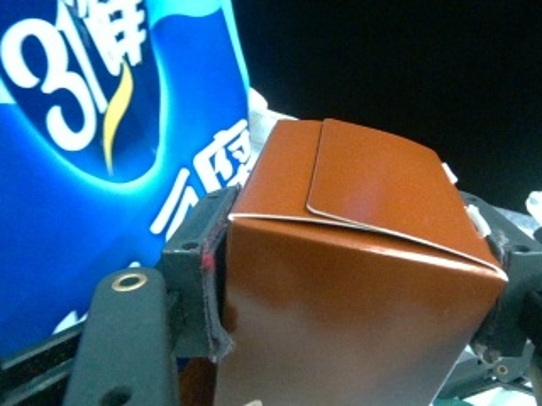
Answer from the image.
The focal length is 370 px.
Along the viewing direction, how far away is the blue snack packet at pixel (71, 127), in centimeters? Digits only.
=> 8.8
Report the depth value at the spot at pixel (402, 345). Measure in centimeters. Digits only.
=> 8.0
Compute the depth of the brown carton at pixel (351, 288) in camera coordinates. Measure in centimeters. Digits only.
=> 7.4
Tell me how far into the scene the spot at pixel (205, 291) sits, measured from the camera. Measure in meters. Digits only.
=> 0.077
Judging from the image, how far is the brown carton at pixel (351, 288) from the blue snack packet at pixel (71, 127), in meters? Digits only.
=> 0.072
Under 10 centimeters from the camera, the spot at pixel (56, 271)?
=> Yes
